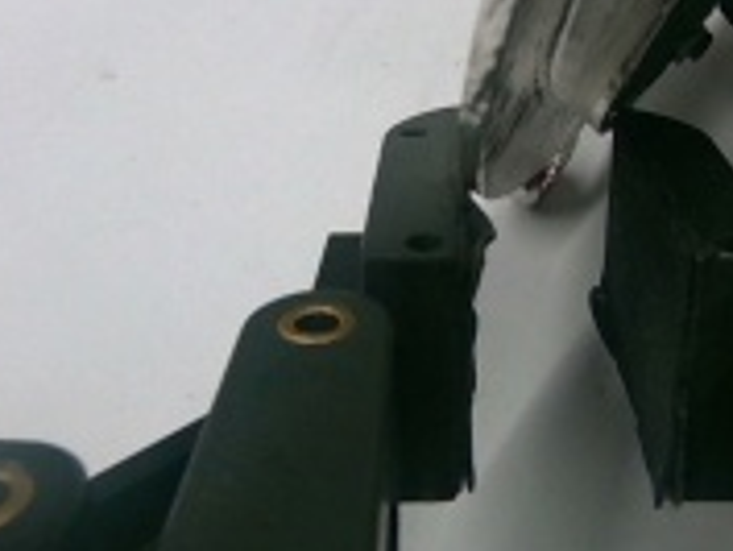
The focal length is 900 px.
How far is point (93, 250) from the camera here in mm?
164

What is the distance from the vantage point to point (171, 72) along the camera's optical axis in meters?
0.18

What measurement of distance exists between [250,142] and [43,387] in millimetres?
54

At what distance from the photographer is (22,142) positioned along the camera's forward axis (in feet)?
0.61

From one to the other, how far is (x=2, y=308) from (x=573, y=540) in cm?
10.5

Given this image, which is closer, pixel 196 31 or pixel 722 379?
pixel 722 379

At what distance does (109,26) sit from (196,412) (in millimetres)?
100

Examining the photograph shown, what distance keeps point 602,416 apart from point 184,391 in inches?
2.50

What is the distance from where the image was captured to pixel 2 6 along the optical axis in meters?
0.21

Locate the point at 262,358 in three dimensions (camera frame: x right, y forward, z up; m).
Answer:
(-0.008, 0.074, -0.007)

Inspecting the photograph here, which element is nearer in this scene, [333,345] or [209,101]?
[333,345]

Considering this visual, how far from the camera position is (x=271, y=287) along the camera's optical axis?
148 millimetres

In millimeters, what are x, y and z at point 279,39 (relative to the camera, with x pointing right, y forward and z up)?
(-17, 181, 47)

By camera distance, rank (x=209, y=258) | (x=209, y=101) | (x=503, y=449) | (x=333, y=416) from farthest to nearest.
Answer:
(x=209, y=101), (x=209, y=258), (x=503, y=449), (x=333, y=416)

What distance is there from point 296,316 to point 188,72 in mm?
117

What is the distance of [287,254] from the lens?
151mm

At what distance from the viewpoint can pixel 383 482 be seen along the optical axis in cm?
6.3

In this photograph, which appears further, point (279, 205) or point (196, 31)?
point (196, 31)

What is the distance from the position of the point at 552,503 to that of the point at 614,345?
0.02 m

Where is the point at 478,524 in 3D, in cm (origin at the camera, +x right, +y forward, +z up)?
(1.5, 11.8, -3.2)

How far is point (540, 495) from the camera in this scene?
11.8 centimetres

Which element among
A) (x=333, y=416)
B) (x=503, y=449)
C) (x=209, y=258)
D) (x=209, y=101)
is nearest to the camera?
(x=333, y=416)

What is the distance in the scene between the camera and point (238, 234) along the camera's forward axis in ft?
0.51
